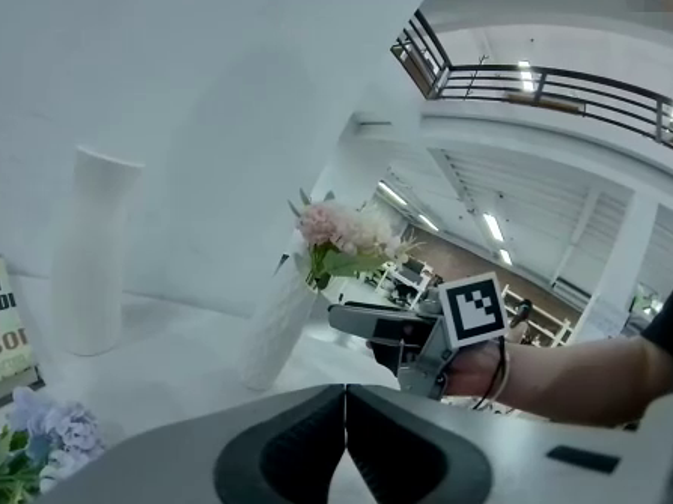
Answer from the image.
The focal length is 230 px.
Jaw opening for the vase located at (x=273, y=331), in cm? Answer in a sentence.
From the image, the width of the vase located at (x=273, y=331) is estimated at 7.0 cm.
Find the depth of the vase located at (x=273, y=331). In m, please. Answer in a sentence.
The distance between the lens and the vase located at (x=273, y=331) is 0.284 m.
